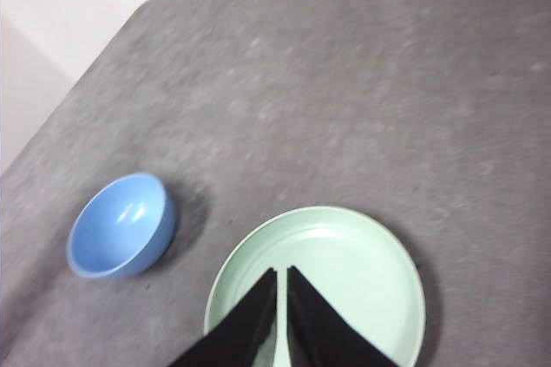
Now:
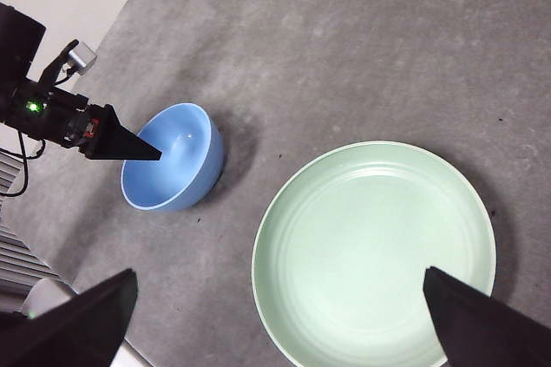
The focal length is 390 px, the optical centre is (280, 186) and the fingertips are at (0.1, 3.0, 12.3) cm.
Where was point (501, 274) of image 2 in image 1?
[430, 320]
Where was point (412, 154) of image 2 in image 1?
[349, 217]
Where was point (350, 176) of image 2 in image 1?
[296, 237]
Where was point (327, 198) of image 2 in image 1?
[276, 258]
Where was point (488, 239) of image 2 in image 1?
[416, 289]
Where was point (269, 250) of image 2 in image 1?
[221, 311]
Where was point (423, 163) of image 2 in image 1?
[359, 225]
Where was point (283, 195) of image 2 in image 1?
[234, 257]
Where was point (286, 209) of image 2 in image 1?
[238, 271]
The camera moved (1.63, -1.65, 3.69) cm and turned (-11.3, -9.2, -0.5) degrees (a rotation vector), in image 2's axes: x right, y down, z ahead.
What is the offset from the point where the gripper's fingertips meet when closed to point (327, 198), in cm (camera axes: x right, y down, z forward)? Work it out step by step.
In image 1: (276, 258)
Lens distortion: small
Corrected for the turn = (276, 258) rotated by (11.3, 9.2, 0.5) degrees = (339, 181)
Disparity in y = 181 - 198 = -17 px
Pixels from centre = 181 - 186 = -5 px
Depth = (focal length * move down - pixels from centre * move ahead) / disparity = (390 * (-1.65) - (-5) * 3.69) / (-17) = (-643.5 - (-18.45)) / (-17) = -625.05 / (-17) = 36.8 cm
Right of the camera = (x - centre x) * depth / focal length = (327 - 280) * 36.8 / 390 = 4.4 cm
Down from the camera = (y - centre y) * depth / focal length = (198 - 186) * 36.8 / 390 = 1.1 cm
From the fingertips = (right, down, depth) - fingertips = (4.4, 1.1, 36.8) - (0.1, 3.0, 12.3) = (4.3, -1.9, 24.5) cm
If I closed now, would that point be between the fingertips? no
